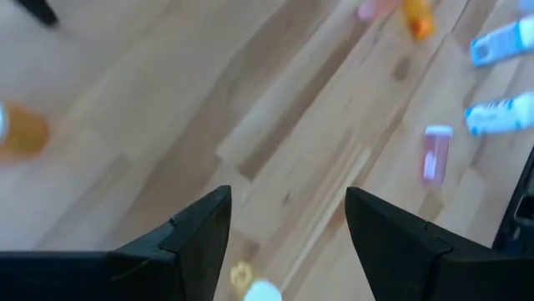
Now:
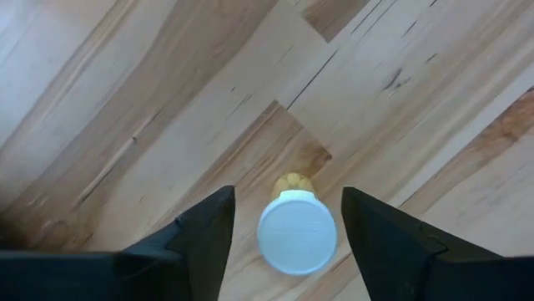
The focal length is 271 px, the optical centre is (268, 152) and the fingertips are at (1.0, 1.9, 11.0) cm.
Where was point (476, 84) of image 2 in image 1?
[324, 195]
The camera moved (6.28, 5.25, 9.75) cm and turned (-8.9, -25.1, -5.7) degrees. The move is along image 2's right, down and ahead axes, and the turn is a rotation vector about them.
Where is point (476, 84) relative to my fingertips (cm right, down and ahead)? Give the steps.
Same point in image 1: (324, 195)
Lens distortion: small
Corrected for the turn = (324, 195) rotated by (8.9, 25.1, 5.7) degrees = (464, 170)
Parallax in y = 170 - 84 = 86 px
Pixels from centre = 170 - 152 = 18 px
Depth = (focal length · move down - pixels from centre · move ahead) / parallax = (271 · 5.25 - 18 · 9.75) / 86 = (1422.75 - 175.5) / 86 = 1247.25 / 86 = 14.5 cm
Right of the camera ≈ 11.3 cm
Down from the camera ≈ -3.7 cm
Offset = (right, down, depth) - fingertips = (11.3, -3.7, 14.5) - (1.0, 1.9, 11.0) = (10.3, -5.6, 3.5) cm
Is that point where the fingertips would close? no
